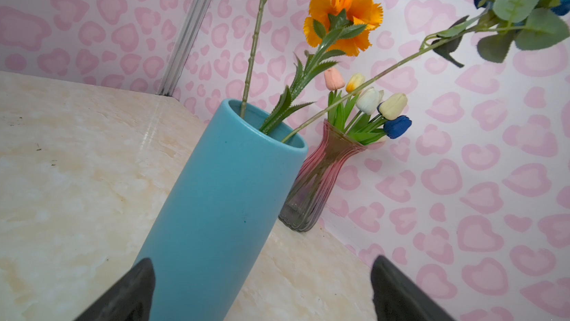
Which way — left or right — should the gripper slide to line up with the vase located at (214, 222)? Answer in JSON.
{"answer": "left"}
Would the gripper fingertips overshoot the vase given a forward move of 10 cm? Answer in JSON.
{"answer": true}
